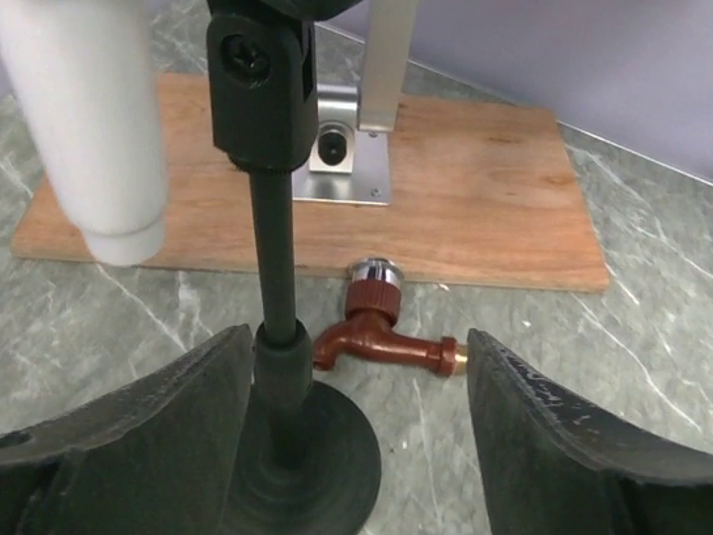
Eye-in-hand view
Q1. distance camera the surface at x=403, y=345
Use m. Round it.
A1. approximately 0.37 metres

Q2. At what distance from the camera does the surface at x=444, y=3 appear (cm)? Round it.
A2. approximately 59 centimetres

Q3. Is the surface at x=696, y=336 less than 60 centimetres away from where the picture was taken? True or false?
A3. true

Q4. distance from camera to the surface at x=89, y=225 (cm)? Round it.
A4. approximately 16 centimetres

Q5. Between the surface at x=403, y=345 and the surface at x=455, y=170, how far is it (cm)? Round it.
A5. approximately 19 centimetres

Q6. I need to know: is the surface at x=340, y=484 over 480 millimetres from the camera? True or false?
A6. false

